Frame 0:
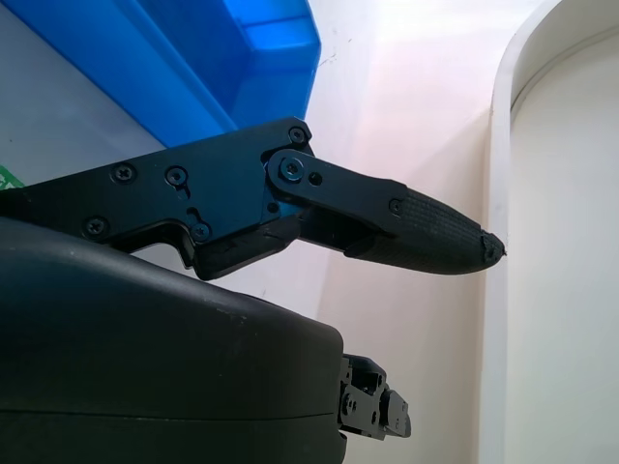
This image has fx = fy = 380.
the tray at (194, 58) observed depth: 11.8 in
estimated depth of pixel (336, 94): 24.3 in
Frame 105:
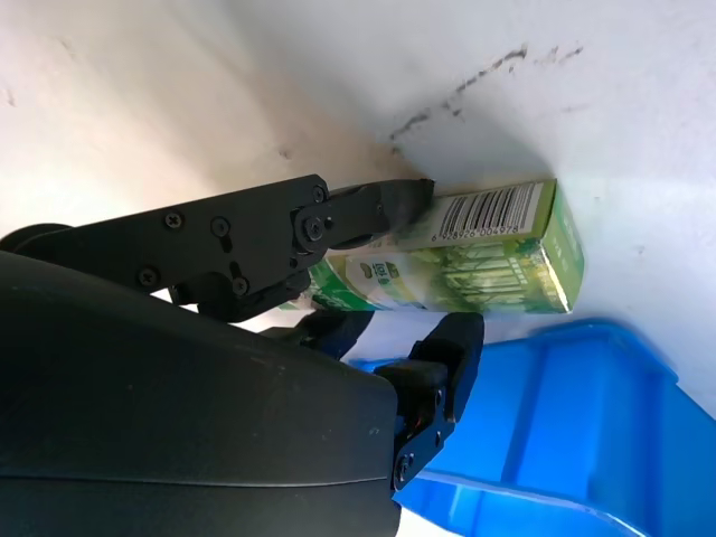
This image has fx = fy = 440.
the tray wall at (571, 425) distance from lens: 6.5 in
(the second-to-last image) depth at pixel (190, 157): 3.1 in
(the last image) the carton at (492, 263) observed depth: 5.1 in
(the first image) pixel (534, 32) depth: 25.8 in
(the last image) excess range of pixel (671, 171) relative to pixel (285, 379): 1.9 in
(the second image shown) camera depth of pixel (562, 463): 6.2 in
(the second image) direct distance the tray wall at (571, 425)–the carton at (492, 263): 3.2 in
